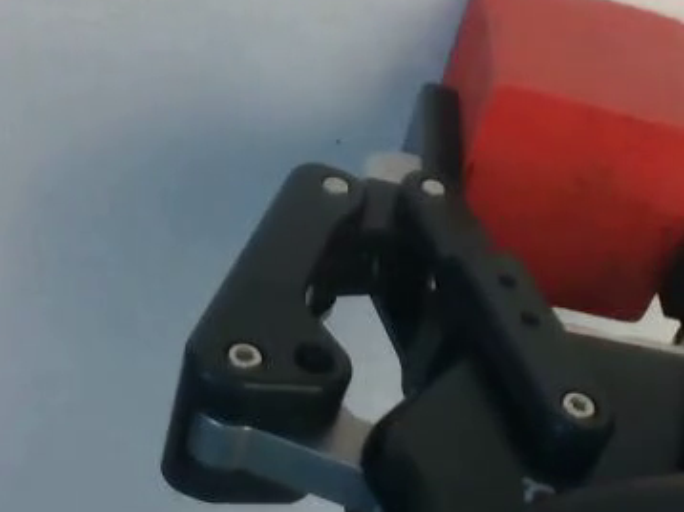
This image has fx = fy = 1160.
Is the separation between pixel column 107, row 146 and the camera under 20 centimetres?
no
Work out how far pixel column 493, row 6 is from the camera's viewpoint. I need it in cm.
approx. 23.5 centimetres
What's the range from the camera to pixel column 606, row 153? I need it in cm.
approx. 20.9 centimetres
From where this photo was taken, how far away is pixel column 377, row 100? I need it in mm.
approx. 270 millimetres
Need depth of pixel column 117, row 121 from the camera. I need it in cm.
approx. 27.6 centimetres
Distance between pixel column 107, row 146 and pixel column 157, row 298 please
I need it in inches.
approx. 1.8 inches
